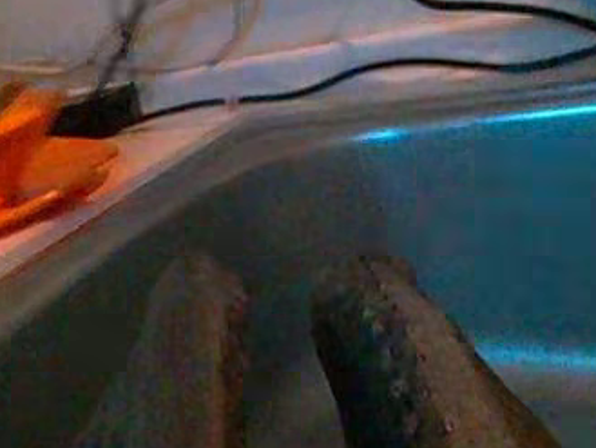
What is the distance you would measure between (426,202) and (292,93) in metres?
0.166

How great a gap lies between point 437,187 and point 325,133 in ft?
0.260

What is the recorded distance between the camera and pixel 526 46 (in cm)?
47.1

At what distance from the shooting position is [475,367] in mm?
73

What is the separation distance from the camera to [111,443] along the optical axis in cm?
6.3

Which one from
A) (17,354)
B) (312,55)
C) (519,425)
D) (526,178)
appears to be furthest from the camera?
(312,55)

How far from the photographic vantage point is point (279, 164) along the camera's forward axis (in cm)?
45.2

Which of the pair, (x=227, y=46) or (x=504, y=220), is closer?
(x=504, y=220)

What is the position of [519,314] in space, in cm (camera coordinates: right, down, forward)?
(13.1, 5.4, 44.1)

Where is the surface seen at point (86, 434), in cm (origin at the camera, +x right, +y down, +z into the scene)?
(-2.0, 2.0, 6.6)

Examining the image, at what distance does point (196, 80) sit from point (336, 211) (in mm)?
212

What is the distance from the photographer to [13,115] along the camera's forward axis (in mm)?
425

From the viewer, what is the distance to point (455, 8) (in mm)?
449

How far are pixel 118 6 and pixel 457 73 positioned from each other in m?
0.284

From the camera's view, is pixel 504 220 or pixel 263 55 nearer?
pixel 504 220

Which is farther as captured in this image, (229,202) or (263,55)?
(263,55)

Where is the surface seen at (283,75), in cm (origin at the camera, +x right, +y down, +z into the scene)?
(-1.3, -11.6, 55.9)

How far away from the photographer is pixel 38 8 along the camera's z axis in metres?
0.634

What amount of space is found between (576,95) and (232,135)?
21.9 centimetres

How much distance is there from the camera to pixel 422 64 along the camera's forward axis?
507mm

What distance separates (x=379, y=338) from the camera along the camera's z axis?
0.257ft

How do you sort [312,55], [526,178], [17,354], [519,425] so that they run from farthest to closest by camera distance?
[312,55] → [526,178] → [17,354] → [519,425]
